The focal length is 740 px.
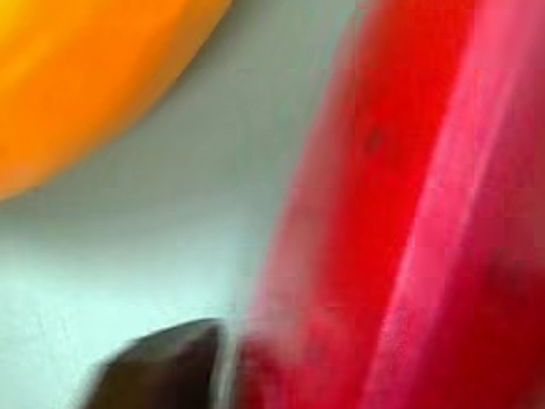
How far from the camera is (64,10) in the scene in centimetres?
7.7

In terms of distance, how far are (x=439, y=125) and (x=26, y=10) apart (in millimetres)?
42

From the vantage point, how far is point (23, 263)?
0.11 metres

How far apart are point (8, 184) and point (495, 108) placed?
2.22 inches

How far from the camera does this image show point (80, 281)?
0.11 m

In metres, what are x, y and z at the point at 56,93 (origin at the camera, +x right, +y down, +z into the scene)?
(-0.023, -0.012, 0.082)

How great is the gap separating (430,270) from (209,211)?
0.178 feet

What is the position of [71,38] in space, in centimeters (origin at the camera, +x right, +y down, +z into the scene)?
(-2.0, -1.7, 7.9)

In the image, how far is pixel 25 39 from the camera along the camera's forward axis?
0.08 m

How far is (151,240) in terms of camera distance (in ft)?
0.36

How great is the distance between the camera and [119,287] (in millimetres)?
110

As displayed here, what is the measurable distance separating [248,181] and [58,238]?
0.098 ft

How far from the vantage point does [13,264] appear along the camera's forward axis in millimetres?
113

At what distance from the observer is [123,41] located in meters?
0.08

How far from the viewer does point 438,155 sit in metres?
0.06

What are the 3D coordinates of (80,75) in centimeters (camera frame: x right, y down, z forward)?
(-2.0, -1.4, 8.2)
